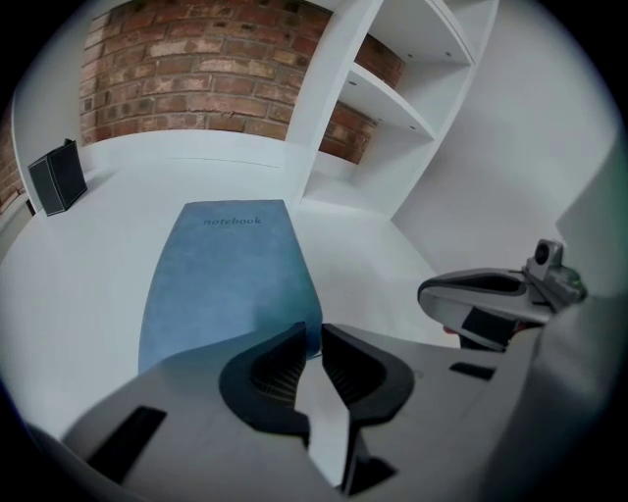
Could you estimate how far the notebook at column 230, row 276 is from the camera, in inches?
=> 5 in
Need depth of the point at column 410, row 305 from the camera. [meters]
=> 0.20 m
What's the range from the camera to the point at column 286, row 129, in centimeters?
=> 40 cm
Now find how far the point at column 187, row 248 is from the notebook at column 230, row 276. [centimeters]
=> 6 cm
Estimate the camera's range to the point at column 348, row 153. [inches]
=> 20 in
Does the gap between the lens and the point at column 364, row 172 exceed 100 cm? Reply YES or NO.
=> NO
